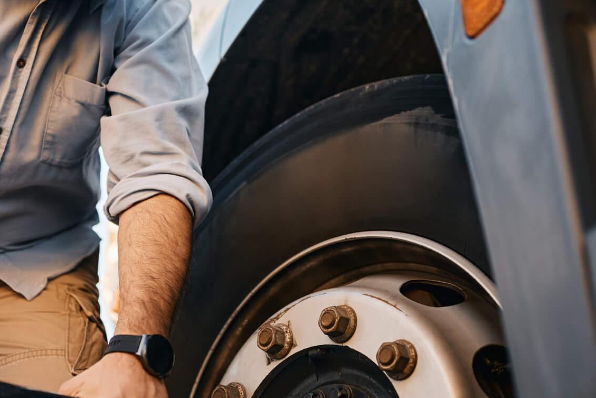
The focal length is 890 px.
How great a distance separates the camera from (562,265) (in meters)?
0.64

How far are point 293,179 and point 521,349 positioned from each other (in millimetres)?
744

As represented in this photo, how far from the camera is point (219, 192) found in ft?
5.20

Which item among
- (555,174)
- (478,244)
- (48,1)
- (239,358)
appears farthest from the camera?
(48,1)

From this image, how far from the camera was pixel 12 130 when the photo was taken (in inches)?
60.4

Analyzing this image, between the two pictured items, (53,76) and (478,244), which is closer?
(478,244)

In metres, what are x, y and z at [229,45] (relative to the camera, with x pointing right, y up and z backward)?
(-0.12, 0.28, -1.60)

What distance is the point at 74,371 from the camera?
149cm

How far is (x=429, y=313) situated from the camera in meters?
1.12

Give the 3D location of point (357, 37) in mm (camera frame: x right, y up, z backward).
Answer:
(103, 281, -1539)

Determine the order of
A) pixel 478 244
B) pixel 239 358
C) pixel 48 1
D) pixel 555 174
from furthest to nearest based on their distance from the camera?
1. pixel 48 1
2. pixel 239 358
3. pixel 478 244
4. pixel 555 174

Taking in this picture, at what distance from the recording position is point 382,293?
1.17 meters

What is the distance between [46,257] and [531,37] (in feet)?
3.80

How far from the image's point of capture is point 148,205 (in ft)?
4.71

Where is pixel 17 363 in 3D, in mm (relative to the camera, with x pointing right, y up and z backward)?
(-466, -272, -1471)

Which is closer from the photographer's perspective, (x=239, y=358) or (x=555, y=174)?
(x=555, y=174)

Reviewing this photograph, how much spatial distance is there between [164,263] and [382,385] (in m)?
0.42

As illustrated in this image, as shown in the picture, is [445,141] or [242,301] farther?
[242,301]

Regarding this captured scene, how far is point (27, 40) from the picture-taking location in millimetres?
1564

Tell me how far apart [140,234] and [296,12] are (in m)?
0.46

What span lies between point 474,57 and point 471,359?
447mm

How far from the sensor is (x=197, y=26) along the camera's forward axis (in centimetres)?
235

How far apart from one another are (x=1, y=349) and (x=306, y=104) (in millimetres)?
687
